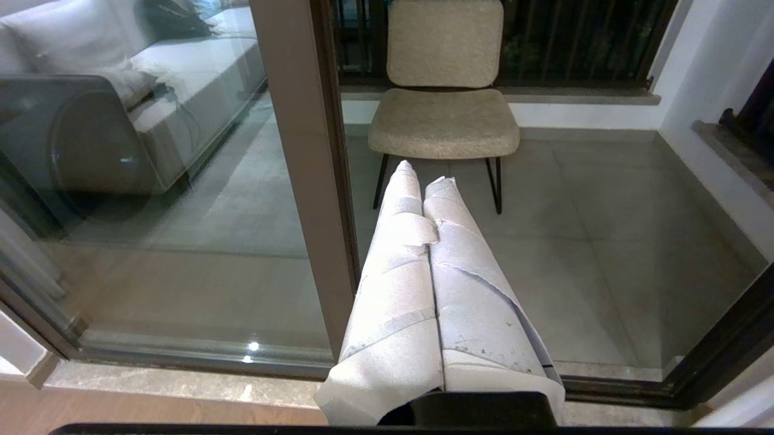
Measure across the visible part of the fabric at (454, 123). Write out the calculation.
Actual size ~ 58.2 cm
Edges: (372, 123), (516, 124)
Size in the image = sqrt((516 - 372)**2 + (124 - 123)**2) = 144 px
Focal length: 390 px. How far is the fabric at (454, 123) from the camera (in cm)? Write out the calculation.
Depth = focal length * actual size / size in the image = 390 * 58.2 / 144 = 157.6 cm
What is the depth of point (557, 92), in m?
2.00
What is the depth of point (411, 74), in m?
1.81
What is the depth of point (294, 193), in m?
0.69
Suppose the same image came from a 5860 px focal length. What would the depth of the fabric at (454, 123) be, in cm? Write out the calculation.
Depth = focal length * actual size / size in the image = 5860 * 58.2 / 144 = 2368.4 cm
